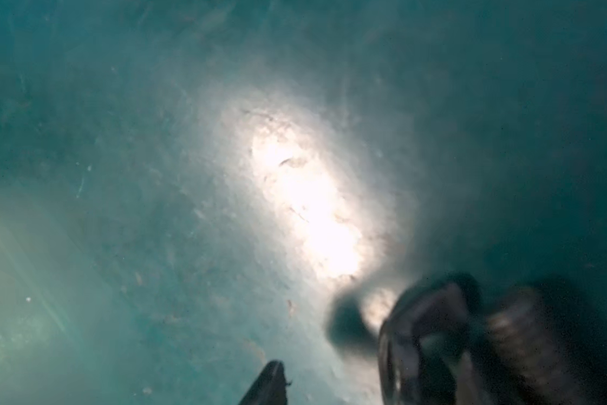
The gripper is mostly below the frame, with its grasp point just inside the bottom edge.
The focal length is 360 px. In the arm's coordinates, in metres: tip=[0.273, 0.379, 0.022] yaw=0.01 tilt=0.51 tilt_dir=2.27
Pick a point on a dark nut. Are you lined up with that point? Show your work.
Dark nut: pixel (417, 373)
Spot straight below the gripper: (381, 391)
Gap right in the picture ~ 0.010 m
Gap up in the picture ~ 0.007 m
Picture right, in the arm's axes = (cos(yaw), sin(yaw)) = (cos(0.01), sin(0.01)) = (1.000, 0.010)
Picture up, in the arm's axes = (-sin(yaw), cos(yaw)) = (-0.010, 1.000)
Move = gap right * picture right + gap up * picture up = 0.010 * (1.000, 0.010) + 0.007 * (-0.010, 1.000) = (0.010, 0.007) m
New position = tip + move = (0.273, 0.379) + (0.010, 0.007) = (0.283, 0.386) m
Length of the move = sqrt(0.010**2 + 0.007**2) = 0.012 m
Lined up (within 0.02 m)? 0.012 < 0.02, so yes
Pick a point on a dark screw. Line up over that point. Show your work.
Dark screw: pixel (541, 365)
Spot straight below the gripper: (381, 391)
Gap right in the picture ~ 0.037 m
Gap up in the picture ~ 0.018 m
Picture right, in the arm's axes = (cos(yaw), sin(yaw)) = (cos(0.01), sin(0.01)) = (1.000, 0.010)
Picture up, in the arm's axes = (-sin(yaw), cos(yaw)) = (-0.010, 1.000)
Move = gap right * picture right + gap up * picture up = 0.037 * (1.000, 0.010) + 0.018 * (-0.010, 1.000) = (0.037, 0.018) m
New position = tip + move = (0.273, 0.379) + (0.037, 0.018) = (0.310, 0.397) m
Length of the move = sqrt(0.037**2 + 0.018**2) = 0.041 m
Lined up already (within 0.02 m)? 0.041 >= 0.02, so no
